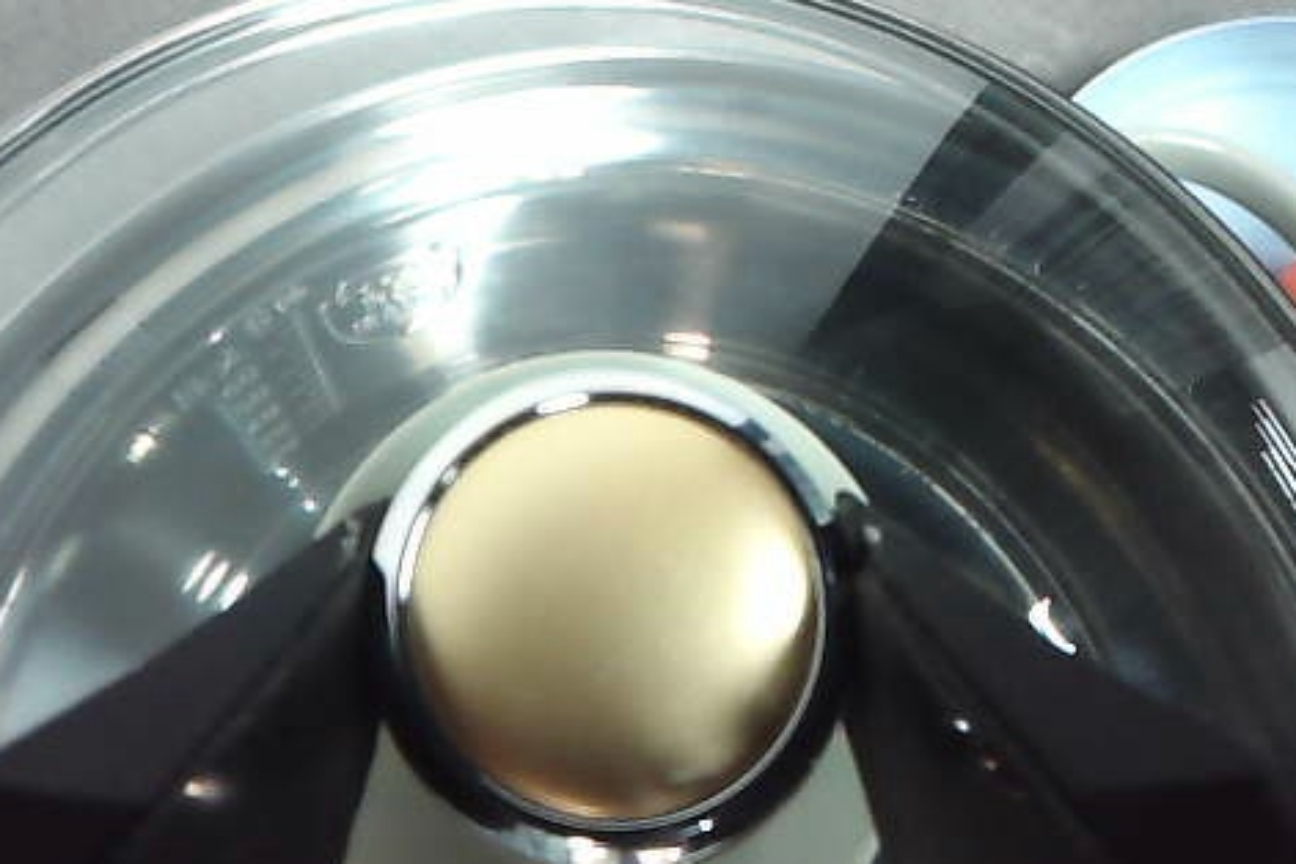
(1) I'm about to grab the round knob seen at x=617, y=581. How wide is it?
Solution: 3.7 cm
(2) Give the 3D distance separating the lid seen at x=103, y=383 and the round knob seen at x=617, y=581.
Solution: 9.2 cm
(3) How far is the round knob seen at x=617, y=581 from where the picture was taken?
Solution: 11.2 cm
